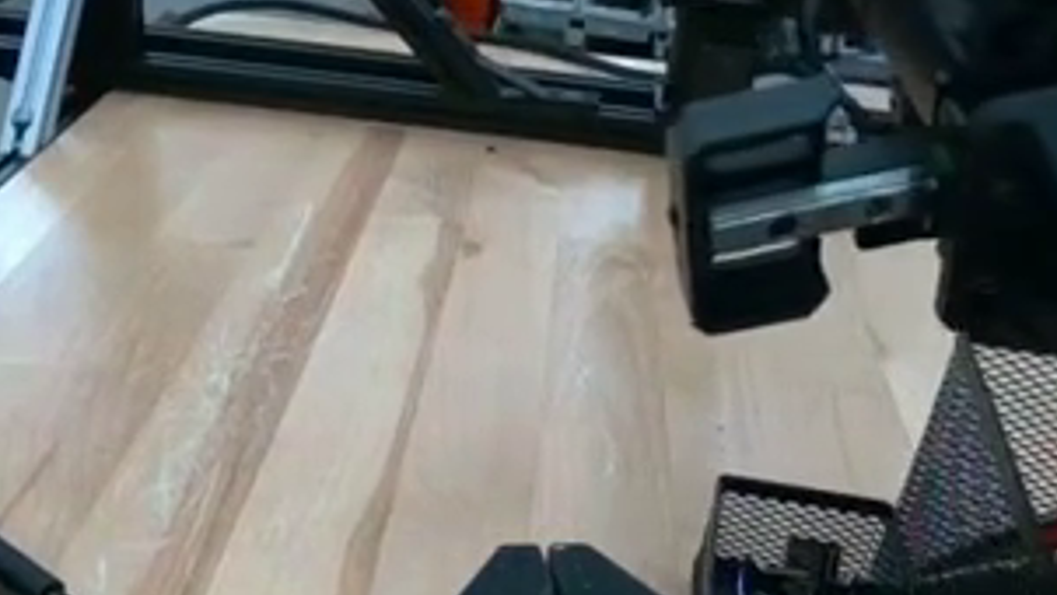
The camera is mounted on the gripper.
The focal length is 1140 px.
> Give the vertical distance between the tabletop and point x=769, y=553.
Its height is 1.6 centimeters.
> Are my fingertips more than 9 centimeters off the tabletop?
yes
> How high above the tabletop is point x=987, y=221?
Its height is 15.5 centimeters.
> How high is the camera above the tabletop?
It's 24.1 centimeters up.
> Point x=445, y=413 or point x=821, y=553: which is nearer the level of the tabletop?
It's point x=445, y=413.
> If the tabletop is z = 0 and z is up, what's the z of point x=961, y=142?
It's 16.8 centimeters up.
